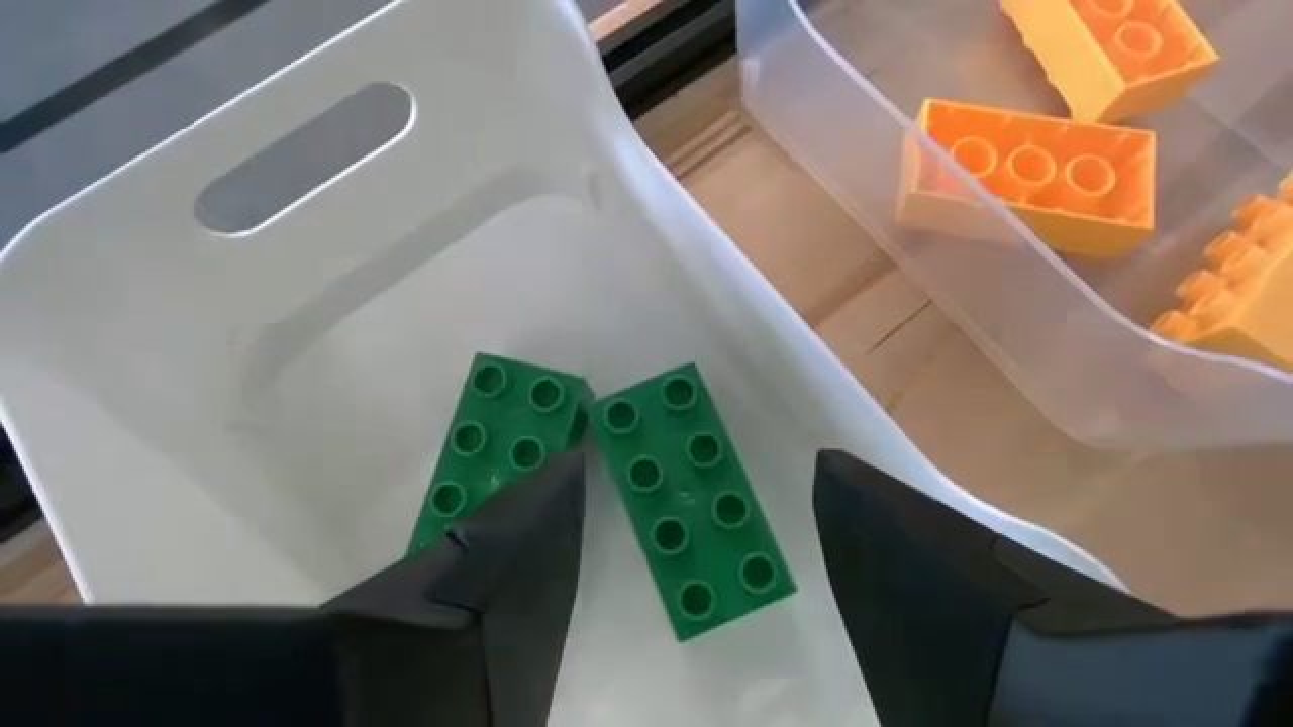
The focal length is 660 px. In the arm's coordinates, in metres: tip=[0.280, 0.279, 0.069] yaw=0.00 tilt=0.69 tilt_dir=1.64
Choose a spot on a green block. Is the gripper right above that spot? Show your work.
Green block: at (708, 542)
Spot straight below the gripper: (706, 521)
Offset right in the image ≈ 0.000 m
Offset up in the image ≈ -0.005 m
Image right, in the arm's axes = (cos(yaw), sin(yaw)) = (cos(0.00), sin(0.00)) = (1.000, 0.000)
Image up, in the arm's axes = (-sin(yaw), cos(yaw)) = (0.000, 1.000)
Move = offset right × image right + offset up × image up = 0.000 × (1.000, 0.000) + (-0.005) × (0.000, 1.000) = (0.000, -0.005) m
Goal = tip + move = (0.280, 0.279) + (0.000, -0.005) = (0.280, 0.274) m
Distance to move = √(0.000² + (-0.005)²) = 0.005 m
Lined up (within 0.02 m)? 0.005 < 0.02, so yes
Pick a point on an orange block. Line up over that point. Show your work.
Orange block: at (1233, 320)
Spot straight below the gripper: (706, 521)
Offset right in the image ≈ 0.136 m
Offset up in the image ≈ 0.048 m
Image right, in the arm's axes = (cos(yaw), sin(yaw)) = (cos(0.00), sin(0.00)) = (1.000, 0.000)
Image up, in the arm's axes = (-sin(yaw), cos(yaw)) = (0.000, 1.000)
Move = offset right × image right + offset up × image up = 0.136 × (1.000, 0.000) + 0.048 × (0.000, 1.000) = (0.136, 0.048) m
Goal = tip + move = (0.280, 0.279) + (0.136, 0.048) = (0.416, 0.327) m
Distance to move = √(0.136² + 0.048²) = 0.144 m
Lined up already (within 0.02 m)? 0.144 ≥ 0.02, so no
